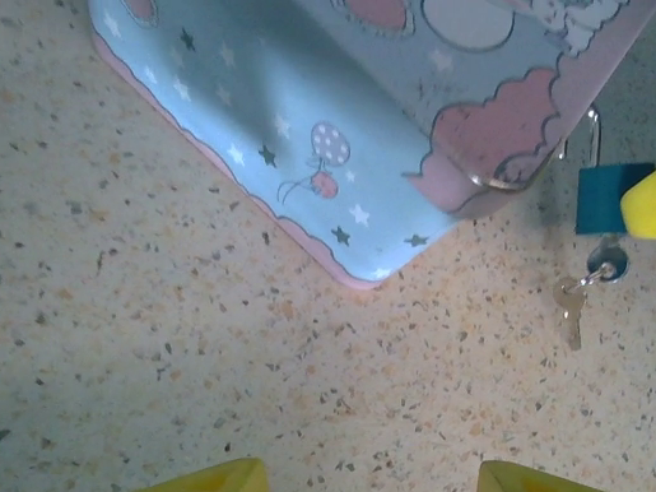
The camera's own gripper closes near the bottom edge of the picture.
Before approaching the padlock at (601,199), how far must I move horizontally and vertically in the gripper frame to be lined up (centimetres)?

Move 7.9cm right and 2.7cm up.

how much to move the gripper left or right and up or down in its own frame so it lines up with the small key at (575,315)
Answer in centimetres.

Go 8.4cm right and 2.6cm down.

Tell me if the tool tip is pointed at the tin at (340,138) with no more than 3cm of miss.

No.

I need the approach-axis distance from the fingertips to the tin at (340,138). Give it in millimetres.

Around 50mm forward.

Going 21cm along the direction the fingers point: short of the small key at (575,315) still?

No.

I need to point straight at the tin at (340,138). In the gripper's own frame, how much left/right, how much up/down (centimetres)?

It's 0.8cm left and 5.5cm up.

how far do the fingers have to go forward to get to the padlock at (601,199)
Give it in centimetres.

10.3cm.

